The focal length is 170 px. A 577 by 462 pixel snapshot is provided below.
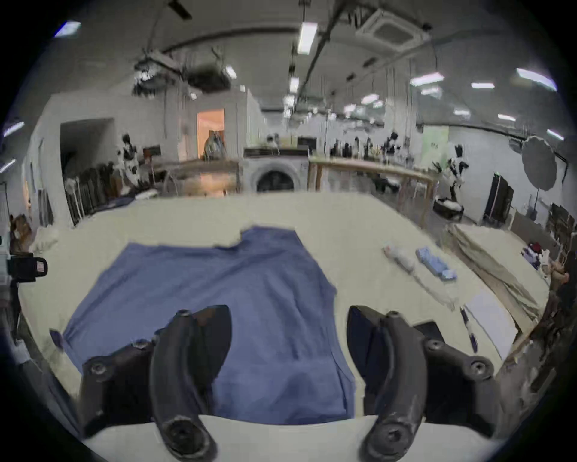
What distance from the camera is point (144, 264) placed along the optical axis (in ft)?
1.231

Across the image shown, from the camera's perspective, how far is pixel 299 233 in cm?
57.2

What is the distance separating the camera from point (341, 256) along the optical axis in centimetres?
46.3

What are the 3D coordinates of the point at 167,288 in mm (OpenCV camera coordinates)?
(-283, 134, 320)

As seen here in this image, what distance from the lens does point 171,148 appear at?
453.8 centimetres

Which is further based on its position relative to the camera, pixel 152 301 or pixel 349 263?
pixel 349 263

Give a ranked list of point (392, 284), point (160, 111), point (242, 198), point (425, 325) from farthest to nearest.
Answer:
point (160, 111) > point (242, 198) > point (392, 284) > point (425, 325)

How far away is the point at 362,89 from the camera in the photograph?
5627 mm

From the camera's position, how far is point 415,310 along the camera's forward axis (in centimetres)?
27.7

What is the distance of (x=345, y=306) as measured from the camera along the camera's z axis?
12.34 inches

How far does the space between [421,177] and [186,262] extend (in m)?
2.214

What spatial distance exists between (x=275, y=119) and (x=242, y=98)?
2.469m

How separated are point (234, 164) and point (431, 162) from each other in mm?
4913

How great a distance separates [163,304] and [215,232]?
1.057ft

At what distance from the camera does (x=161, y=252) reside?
0.424 meters

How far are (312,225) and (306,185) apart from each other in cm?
98.1

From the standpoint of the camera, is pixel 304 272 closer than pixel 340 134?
Yes

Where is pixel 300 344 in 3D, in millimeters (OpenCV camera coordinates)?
(19, 182, 235)

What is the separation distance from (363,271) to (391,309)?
0.131 meters

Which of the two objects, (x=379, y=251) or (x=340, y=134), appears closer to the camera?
(x=379, y=251)

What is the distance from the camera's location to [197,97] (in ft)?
14.513

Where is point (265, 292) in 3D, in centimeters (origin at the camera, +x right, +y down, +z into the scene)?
(-4.8, 12.9, 34.3)

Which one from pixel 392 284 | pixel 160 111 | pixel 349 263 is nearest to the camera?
pixel 392 284
